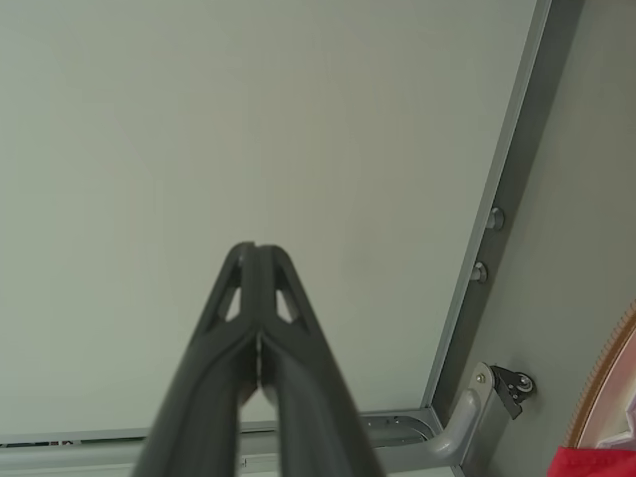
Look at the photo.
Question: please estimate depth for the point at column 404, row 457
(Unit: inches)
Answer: 33.4

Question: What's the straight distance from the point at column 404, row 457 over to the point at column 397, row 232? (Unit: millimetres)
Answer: 378

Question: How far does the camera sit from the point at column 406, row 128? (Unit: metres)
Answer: 0.682

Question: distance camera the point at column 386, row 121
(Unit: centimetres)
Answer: 67.0

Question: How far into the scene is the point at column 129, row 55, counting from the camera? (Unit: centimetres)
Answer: 55.1

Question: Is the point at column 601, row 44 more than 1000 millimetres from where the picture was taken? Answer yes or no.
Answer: No.

